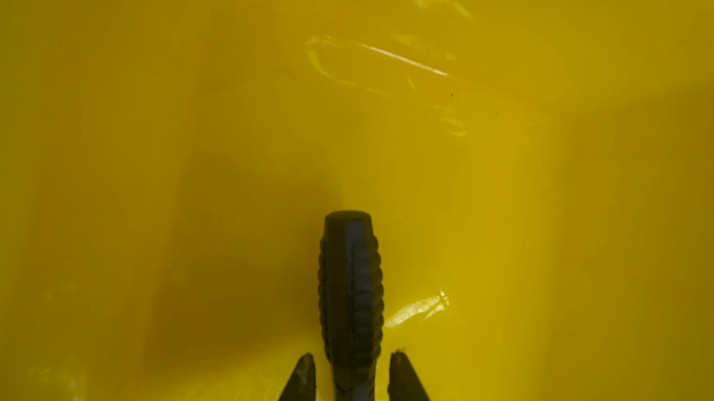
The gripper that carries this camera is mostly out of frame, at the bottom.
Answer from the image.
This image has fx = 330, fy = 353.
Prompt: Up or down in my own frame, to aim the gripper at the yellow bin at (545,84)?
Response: up

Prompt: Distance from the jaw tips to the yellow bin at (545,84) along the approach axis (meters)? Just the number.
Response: 0.058

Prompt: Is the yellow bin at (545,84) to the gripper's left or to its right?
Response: right

